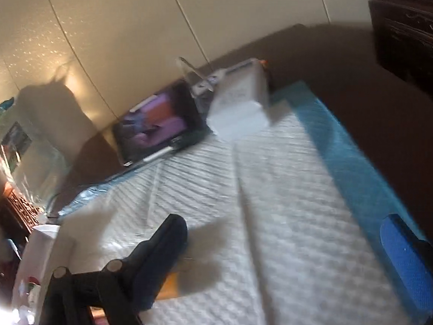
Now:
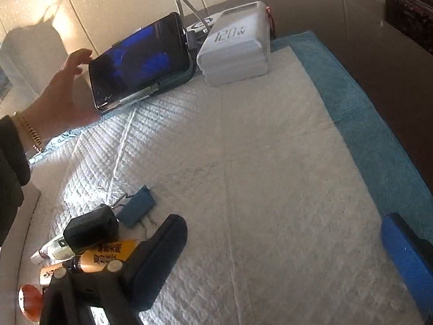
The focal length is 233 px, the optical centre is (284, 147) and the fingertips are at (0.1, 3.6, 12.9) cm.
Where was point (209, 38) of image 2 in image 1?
[215, 101]
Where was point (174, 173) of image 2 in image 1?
[201, 219]
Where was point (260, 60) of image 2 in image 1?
[260, 117]
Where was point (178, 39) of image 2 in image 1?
[189, 104]
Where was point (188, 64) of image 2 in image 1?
[200, 125]
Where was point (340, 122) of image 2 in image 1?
[331, 163]
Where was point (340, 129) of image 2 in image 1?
[331, 169]
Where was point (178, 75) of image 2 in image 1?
[194, 135]
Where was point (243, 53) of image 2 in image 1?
[246, 113]
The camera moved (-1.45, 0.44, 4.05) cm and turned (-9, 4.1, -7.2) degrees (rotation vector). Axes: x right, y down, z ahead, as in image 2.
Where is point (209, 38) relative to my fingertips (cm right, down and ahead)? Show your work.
In image 1: (215, 101)
Lens distortion: too large to triangulate
Estimated depth ≈ 21.8 cm
Right of the camera ≈ -7.9 cm
Down from the camera ≈ -11.5 cm
Offset = (right, down, depth) - fingertips = (-7.9, -11.5, 21.8) - (0.1, 3.6, 12.9) = (-8.0, -15.1, 8.9) cm
Would the fingertips close on that exact spot? no
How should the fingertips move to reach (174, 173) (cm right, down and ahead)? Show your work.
In image 1: (201, 219)
Lens distortion: too large to triangulate
Estimated depth ≈ 16.3 cm
Right of the camera ≈ -8.4 cm
Down from the camera ≈ 2.0 cm
Offset = (right, down, depth) - fingertips = (-8.4, 2.0, 16.3) - (0.1, 3.6, 12.9) = (-8.5, -1.6, 3.4) cm
Would the fingertips close on that exact spot? no
